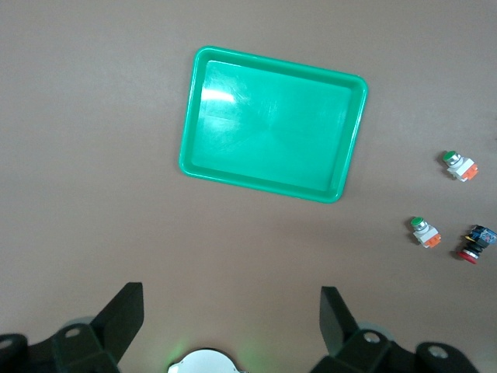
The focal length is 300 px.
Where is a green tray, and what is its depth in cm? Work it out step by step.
Location: (272, 124)
Endpoints: (187, 108), (354, 142)
Span in the image = √((354 − 187)² + (142 − 108)²) = 170 px
True span ≈ 33.4 cm
Depth = focal length × true span ÷ span in the image = 300 × 33.4 ÷ 170 = 58.9 cm
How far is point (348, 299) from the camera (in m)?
0.685
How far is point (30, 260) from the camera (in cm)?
67.7
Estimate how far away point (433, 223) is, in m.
0.647
